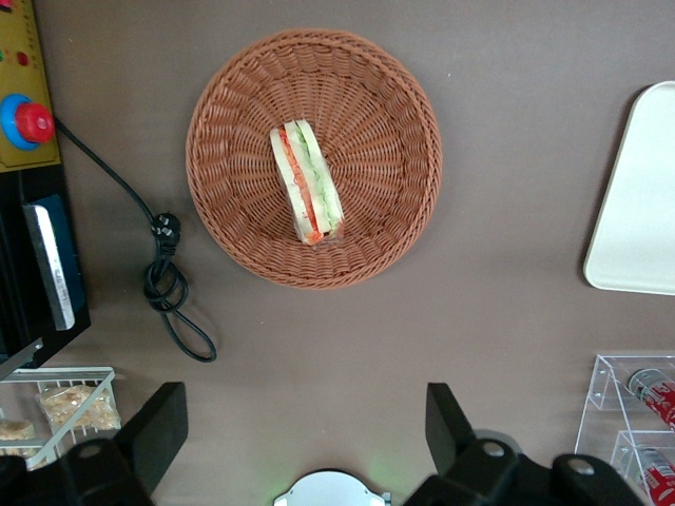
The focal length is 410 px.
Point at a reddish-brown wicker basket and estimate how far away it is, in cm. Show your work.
Location: (369, 113)
Edge pixels: (314, 30), (314, 288)
Apparent span = 288 − 30 = 258 px
Actual span ≈ 28.9 cm
Distance from the camera = focal length × actual span / apparent span = 410 × 28.9 / 258 = 45.9 cm
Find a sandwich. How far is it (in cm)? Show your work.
Location: (301, 163)
Edge pixels: (285, 188), (330, 175)
Apparent span = √((330 − 285)² + (188 − 175)²) = 47 px
Actual span ≈ 5.0 cm
Distance from the camera = focal length × actual span / apparent span = 410 × 5.0 / 47 = 43.6 cm
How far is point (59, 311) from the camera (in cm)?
47.3
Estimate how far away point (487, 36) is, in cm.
47.1
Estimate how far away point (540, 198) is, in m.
0.531
